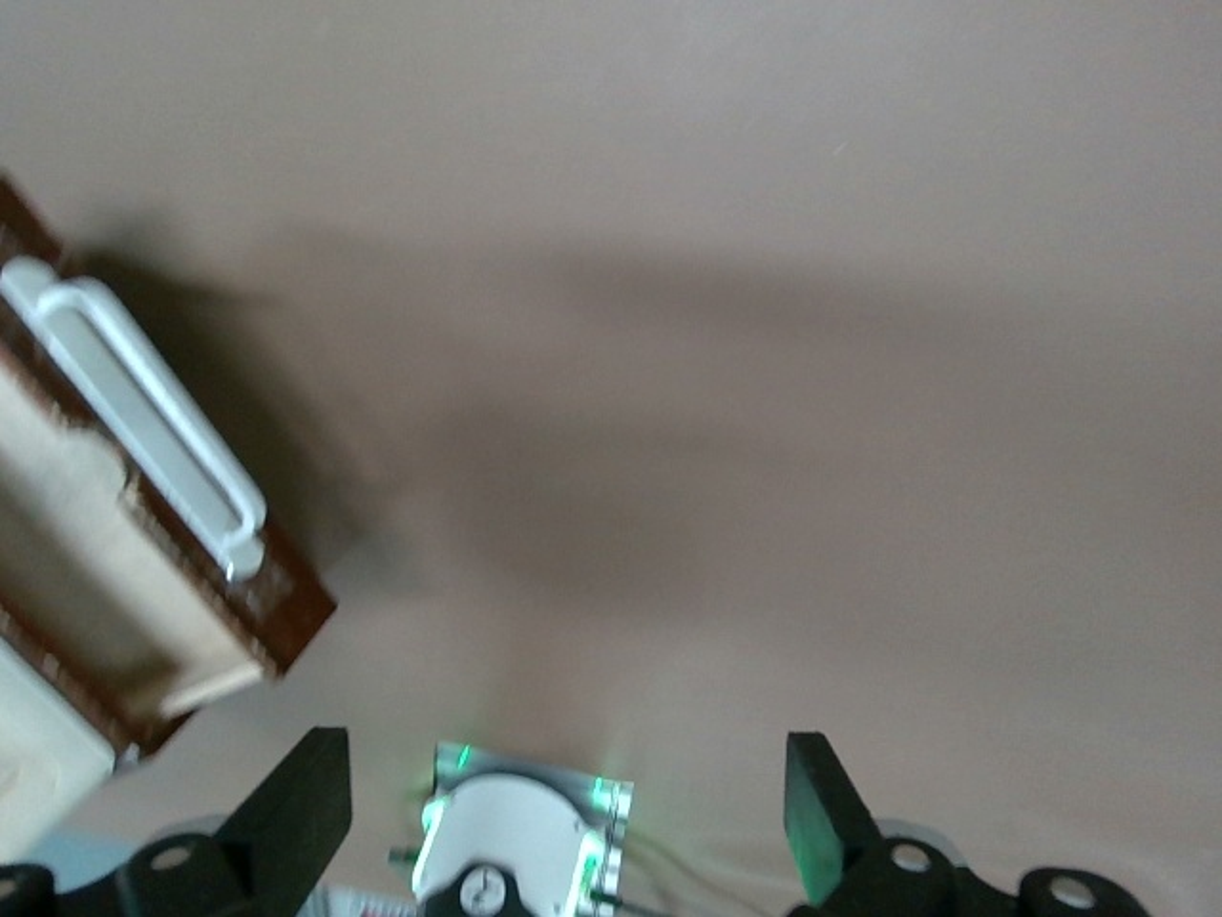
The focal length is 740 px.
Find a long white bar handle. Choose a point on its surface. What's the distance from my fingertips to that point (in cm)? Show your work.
Where the fingertips would meet: pixel (561, 706), depth ≈ 16.3 cm
Long white bar handle: pixel (134, 411), depth ≈ 41.8 cm
Ahead = object depth - fingertip depth = 41.8 - 16.3 = 25.5 cm
Right of the fingertips ≈ -26.2 cm
Down from the fingertips ≈ -8.5 cm
Total distance = √(ahead² + right² + down²) = √(25.5² + (-26.2)² + (-8.5)²) = 37.5 cm
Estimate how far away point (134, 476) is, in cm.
41.9
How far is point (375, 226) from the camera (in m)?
0.508
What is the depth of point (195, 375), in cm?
58.5
